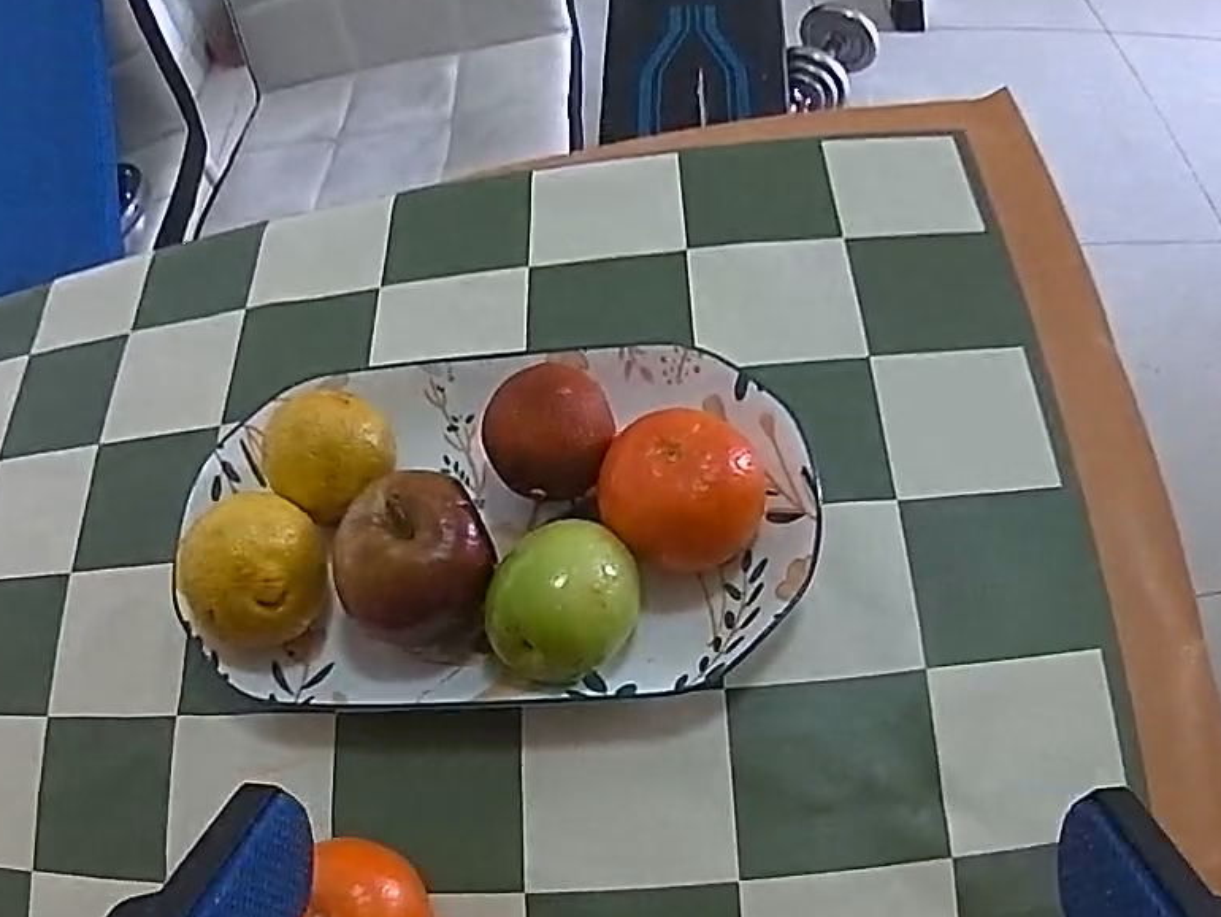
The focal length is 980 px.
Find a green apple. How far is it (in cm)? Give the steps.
Pixel: (560, 602)
Edge pixels: (501, 662), (620, 543)
Size in pixels = √((620 − 501)² + (662 − 543)²) = 168 px
Real size ≈ 5.9 cm
Distance from the camera = focal length × real size ÷ size in pixels = 980 × 5.9 ÷ 168 = 34.4 cm
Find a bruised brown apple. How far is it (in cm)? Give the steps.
Pixel: (411, 552)
Edge pixels: (392, 639), (433, 471)
Size in pixels = √((433 − 392)² + (639 − 471)²) = 173 px
Real size ≈ 6.3 cm
Distance from the camera = focal length × real size ÷ size in pixels = 980 × 6.3 ÷ 173 = 35.7 cm
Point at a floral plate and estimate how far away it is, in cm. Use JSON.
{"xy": [701, 624], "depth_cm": 36.9}
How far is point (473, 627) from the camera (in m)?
0.375
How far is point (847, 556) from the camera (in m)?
0.390
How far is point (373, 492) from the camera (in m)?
0.347
